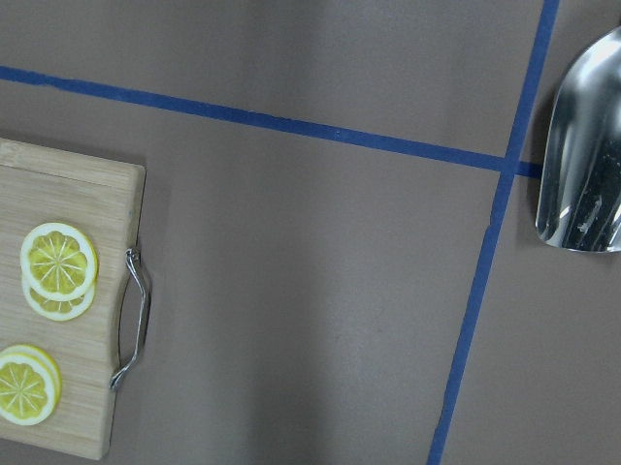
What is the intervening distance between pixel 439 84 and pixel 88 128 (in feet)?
0.850

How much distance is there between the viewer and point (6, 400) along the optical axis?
0.349m

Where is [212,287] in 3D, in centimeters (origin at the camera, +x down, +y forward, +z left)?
(4.4, 34.7, 7.7)

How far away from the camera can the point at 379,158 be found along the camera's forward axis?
32.3cm

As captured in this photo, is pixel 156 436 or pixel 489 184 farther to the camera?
pixel 156 436

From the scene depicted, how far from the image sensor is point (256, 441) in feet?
1.188

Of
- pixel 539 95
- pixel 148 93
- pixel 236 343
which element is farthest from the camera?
pixel 236 343

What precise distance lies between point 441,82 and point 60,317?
329 mm

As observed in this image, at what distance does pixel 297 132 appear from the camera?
0.325m

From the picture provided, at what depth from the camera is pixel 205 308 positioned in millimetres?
350

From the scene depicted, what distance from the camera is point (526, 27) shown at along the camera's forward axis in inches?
11.88

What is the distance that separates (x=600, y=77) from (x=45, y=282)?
406 millimetres

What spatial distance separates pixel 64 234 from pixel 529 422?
375 millimetres

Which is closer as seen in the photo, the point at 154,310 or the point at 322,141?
the point at 322,141

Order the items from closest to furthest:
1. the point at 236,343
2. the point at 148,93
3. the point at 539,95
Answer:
1. the point at 539,95
2. the point at 148,93
3. the point at 236,343

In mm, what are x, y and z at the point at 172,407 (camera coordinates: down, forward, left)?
(143, 364, 113)

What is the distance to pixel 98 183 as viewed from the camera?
1.072 ft

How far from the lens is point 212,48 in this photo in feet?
1.058

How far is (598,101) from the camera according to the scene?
0.931 ft

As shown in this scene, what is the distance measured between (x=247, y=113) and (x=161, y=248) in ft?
0.402

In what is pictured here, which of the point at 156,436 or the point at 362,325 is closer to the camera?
the point at 362,325

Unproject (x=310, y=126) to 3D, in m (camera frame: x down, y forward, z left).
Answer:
(-0.076, 0.324, 0.001)

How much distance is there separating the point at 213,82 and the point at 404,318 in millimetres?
223
